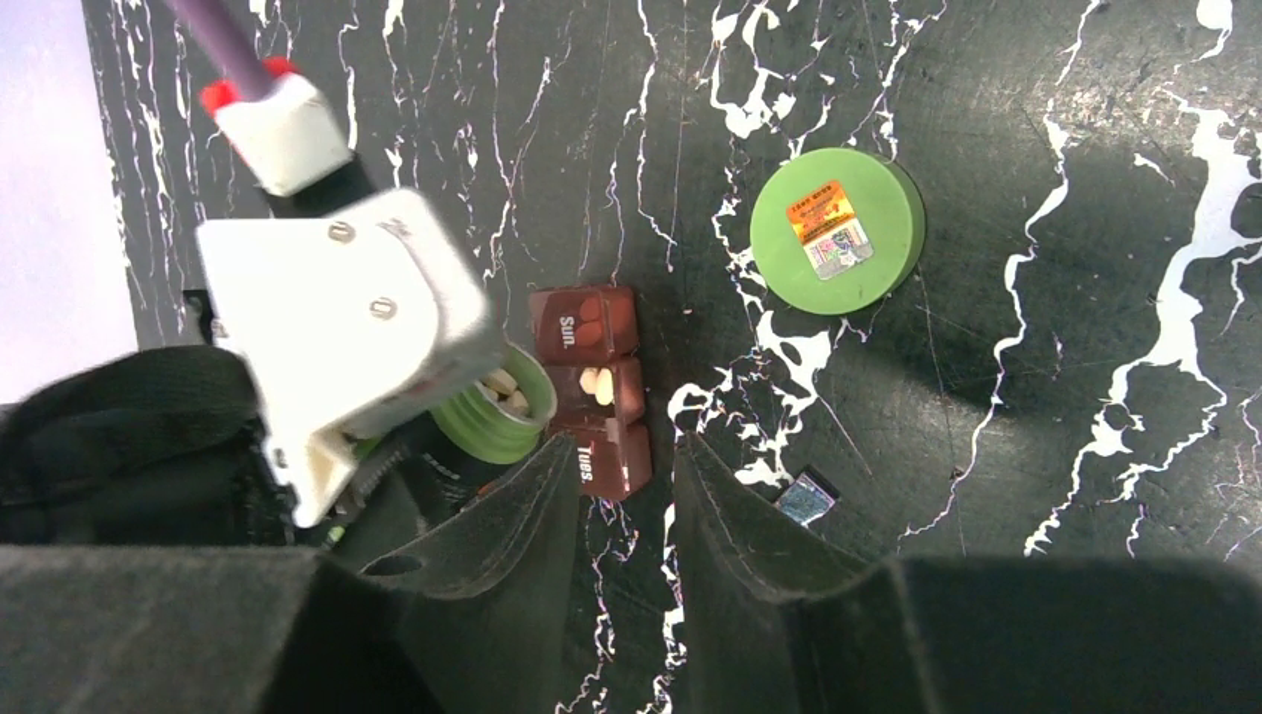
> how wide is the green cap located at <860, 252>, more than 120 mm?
no
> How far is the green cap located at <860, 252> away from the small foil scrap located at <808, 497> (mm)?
89 mm
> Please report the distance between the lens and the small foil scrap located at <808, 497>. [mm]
227 mm
